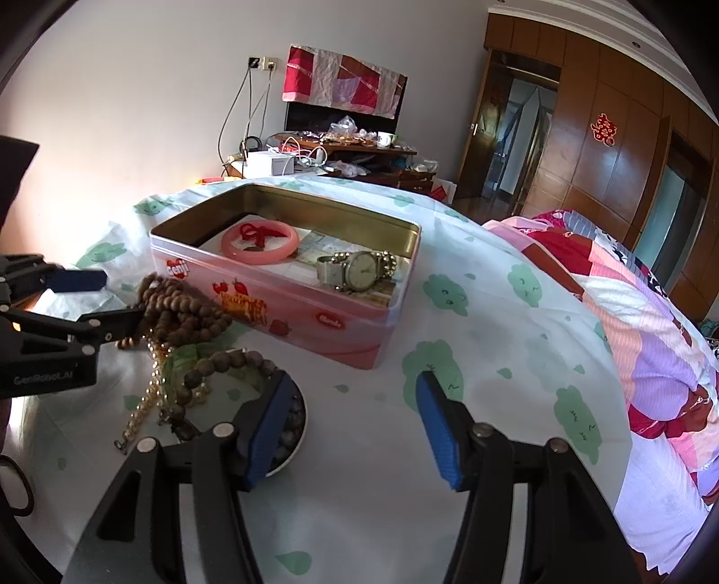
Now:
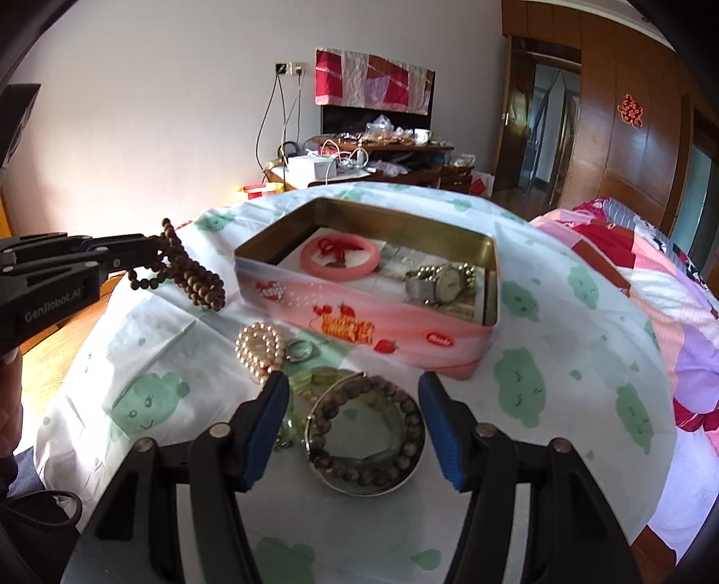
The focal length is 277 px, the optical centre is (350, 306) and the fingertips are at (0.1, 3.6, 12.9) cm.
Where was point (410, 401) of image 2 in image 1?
[293, 385]
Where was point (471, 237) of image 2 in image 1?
[398, 227]
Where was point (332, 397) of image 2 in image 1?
[197, 367]
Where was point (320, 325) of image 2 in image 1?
[220, 303]
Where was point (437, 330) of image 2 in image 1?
[328, 311]
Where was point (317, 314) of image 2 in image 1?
[216, 292]
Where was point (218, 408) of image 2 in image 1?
[118, 377]
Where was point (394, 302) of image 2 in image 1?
[300, 284]
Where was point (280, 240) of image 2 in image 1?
[204, 224]
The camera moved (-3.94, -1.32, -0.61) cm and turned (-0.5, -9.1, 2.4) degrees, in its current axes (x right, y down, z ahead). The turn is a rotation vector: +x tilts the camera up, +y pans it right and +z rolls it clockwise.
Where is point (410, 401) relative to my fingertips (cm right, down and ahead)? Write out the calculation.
Match in image 1: (293, 385)
Lens distortion: too large to triangulate
Depth: about 13.4 cm
Right of the camera: about 3.1 cm
Down from the camera: about 4.9 cm
Offset = (right, down, depth) - fingertips = (3.1, 4.9, 13.4) - (0.1, 3.6, 12.9) = (3.0, 1.3, 0.5) cm
Between the fingers? maybe
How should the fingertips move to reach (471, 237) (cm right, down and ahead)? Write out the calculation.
Match in image 1: (398, 227)
Lens distortion: too large to triangulate
Depth: about 25.3 cm
Right of the camera: about 12.1 cm
Down from the camera: about -6.9 cm
Offset = (right, down, depth) - fingertips = (12.1, -6.9, 25.3) - (0.1, 3.6, 12.9) = (12.0, -10.5, 12.4) cm
Between the fingers? no
